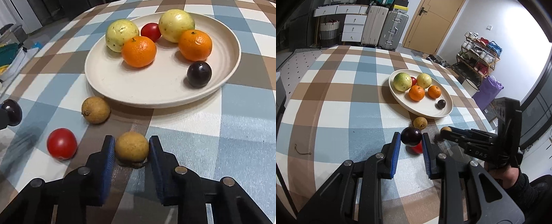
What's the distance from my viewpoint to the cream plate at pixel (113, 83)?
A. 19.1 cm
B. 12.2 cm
A. 19.1 cm

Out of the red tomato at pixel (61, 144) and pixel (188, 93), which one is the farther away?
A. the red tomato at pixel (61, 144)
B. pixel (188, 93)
B. pixel (188, 93)

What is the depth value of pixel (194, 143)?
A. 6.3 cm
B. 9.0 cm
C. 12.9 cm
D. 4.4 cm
C. 12.9 cm

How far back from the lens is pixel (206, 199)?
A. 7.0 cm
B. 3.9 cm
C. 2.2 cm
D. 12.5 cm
A. 7.0 cm

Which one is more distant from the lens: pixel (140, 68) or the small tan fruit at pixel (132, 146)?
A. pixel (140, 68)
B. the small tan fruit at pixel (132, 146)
A. pixel (140, 68)

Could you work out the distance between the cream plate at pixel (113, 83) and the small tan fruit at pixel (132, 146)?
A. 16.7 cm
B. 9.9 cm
B. 9.9 cm

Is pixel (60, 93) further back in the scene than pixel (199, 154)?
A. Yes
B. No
A. Yes

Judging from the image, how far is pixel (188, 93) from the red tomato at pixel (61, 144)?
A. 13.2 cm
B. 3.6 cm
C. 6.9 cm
A. 13.2 cm

